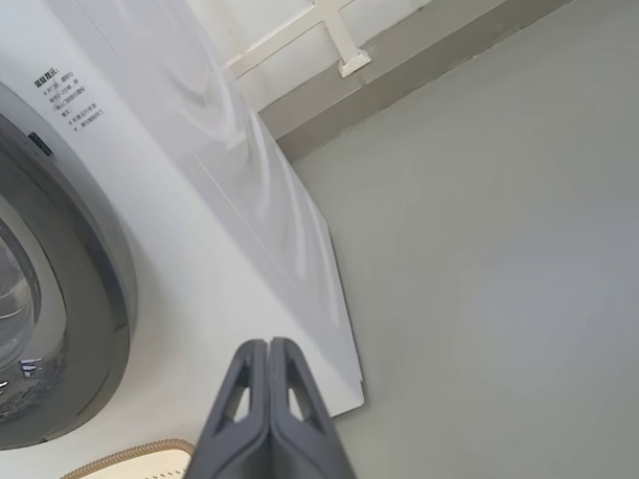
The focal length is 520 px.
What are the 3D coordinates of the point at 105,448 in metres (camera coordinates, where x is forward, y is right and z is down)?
(0.586, -0.262, 0.256)

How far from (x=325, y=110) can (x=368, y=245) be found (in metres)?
0.45

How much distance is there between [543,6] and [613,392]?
2.966ft

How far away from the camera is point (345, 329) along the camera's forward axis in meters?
0.64

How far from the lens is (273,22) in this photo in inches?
45.62

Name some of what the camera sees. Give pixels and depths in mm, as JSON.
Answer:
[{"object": "white railing", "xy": [328, 0], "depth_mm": 1133}]

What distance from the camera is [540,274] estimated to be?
2.110ft

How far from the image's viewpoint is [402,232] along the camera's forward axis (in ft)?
2.74

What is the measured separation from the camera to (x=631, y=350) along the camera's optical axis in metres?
0.52

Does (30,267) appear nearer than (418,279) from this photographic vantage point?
Yes

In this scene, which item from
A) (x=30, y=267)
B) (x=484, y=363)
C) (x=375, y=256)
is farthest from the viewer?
(x=375, y=256)

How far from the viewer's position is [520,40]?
1.12 meters

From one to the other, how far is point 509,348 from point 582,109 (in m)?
0.45

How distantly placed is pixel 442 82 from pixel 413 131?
172 millimetres

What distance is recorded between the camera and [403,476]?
52.8 centimetres

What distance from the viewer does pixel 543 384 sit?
1.757 feet

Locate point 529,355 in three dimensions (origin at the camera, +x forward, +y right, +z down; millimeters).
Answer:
(567, 219, 123)

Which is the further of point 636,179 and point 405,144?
point 405,144
